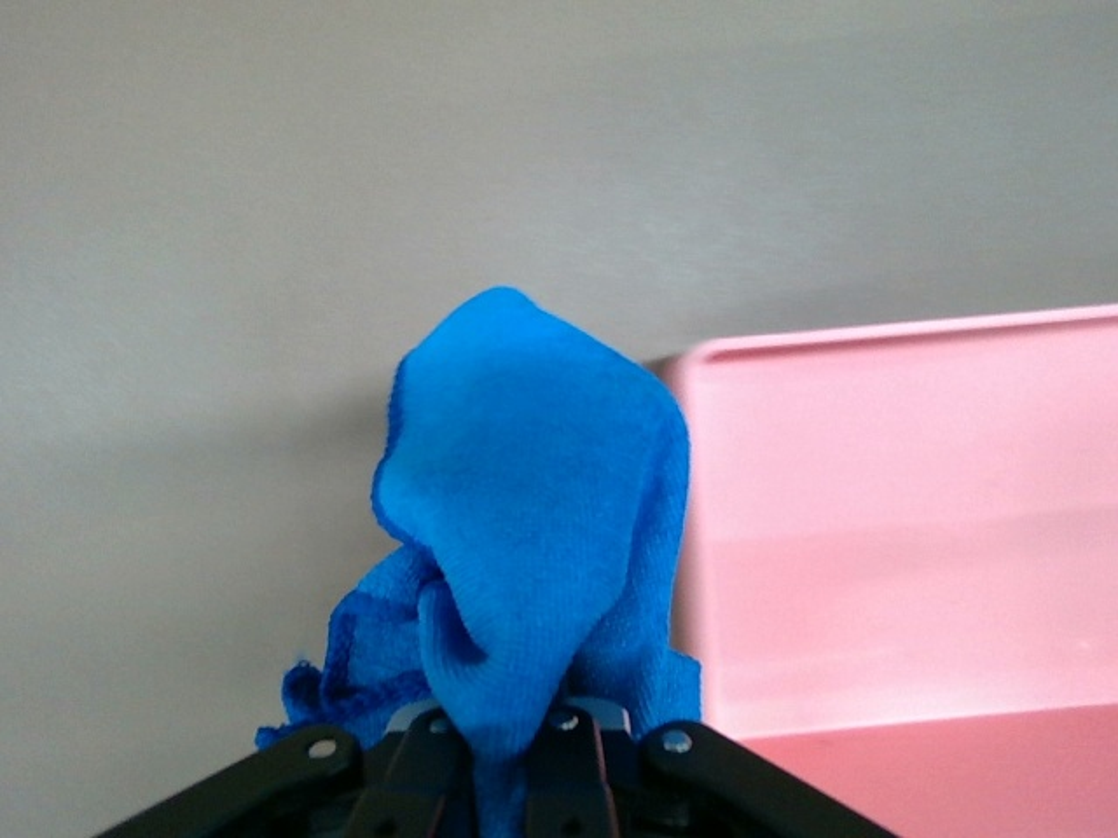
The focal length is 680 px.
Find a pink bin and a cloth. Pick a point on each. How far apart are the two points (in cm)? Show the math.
Pink bin: pixel (898, 603), depth ≈ 37.1 cm
Cloth: pixel (530, 484), depth ≈ 13.4 cm
Offset across the image ≈ 21.1 cm
Depth offset = 37.1 − 13.4 = 23.7 cm
Total distance = √(offset across the image² + depth offset²) = √(21.1² + 23.7²) = 31.7 cm
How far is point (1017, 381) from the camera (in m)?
0.353
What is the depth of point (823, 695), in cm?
38.0
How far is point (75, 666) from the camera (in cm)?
37.2
